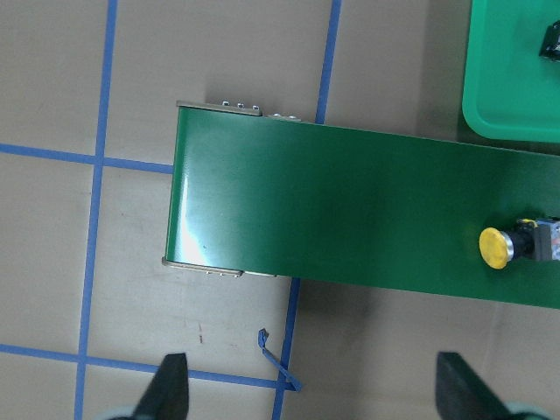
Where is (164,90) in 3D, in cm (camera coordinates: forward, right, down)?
(44.8, -13.2, -13.2)

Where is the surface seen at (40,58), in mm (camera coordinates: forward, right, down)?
(445, -268, -167)

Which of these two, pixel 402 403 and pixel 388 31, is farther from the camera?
pixel 402 403

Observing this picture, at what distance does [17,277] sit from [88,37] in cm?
28.8

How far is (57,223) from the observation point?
465 millimetres

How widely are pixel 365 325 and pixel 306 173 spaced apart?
20.7 centimetres

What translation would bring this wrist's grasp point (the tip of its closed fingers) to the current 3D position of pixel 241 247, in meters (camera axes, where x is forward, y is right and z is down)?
(0.233, -0.053, -0.022)

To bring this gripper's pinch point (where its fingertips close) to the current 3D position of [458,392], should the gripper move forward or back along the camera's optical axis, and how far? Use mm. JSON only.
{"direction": "back", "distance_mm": 32}

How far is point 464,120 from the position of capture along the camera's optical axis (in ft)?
1.47

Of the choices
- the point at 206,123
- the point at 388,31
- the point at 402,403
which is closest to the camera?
the point at 206,123

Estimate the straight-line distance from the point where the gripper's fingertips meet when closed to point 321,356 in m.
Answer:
0.34

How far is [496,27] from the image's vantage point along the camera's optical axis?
1.427 feet

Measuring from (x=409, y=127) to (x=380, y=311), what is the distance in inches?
8.41

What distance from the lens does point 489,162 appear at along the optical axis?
38.3 cm

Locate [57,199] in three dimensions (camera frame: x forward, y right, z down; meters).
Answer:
(0.462, -0.259, -0.012)

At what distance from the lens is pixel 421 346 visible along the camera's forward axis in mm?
479

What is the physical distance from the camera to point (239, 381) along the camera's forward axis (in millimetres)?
484

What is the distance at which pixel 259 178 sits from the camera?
387 millimetres

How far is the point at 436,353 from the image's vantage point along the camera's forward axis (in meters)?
0.48

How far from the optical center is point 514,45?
1.435 feet

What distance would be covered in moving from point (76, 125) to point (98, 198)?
8.4 centimetres

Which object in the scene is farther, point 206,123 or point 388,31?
point 388,31

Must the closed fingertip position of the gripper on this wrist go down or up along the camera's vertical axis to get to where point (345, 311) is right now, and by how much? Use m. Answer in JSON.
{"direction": "down", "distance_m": 0.061}

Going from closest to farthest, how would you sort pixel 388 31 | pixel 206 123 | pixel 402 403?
pixel 206 123, pixel 388 31, pixel 402 403

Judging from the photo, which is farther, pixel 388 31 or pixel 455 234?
pixel 388 31

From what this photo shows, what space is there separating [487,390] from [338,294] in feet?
1.17

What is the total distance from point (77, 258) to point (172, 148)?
0.17m
